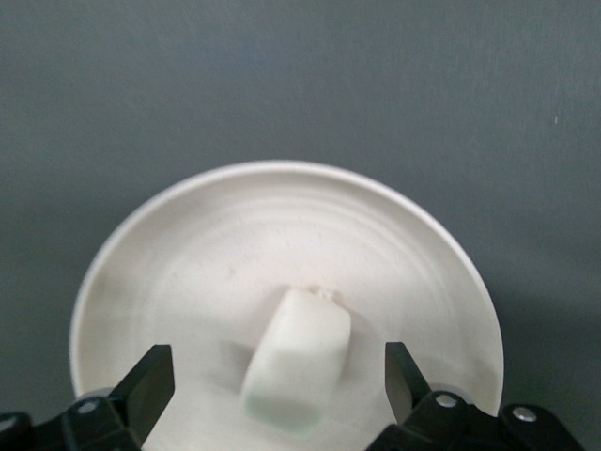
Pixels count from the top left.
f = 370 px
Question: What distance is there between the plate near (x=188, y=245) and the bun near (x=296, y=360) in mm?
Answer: 77 millimetres

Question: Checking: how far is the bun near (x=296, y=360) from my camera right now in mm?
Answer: 163 millimetres

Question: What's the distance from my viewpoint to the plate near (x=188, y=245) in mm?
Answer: 182 millimetres

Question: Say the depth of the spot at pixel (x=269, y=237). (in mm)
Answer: 179 millimetres

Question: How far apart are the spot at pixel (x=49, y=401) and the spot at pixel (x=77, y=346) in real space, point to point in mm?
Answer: 68 millimetres

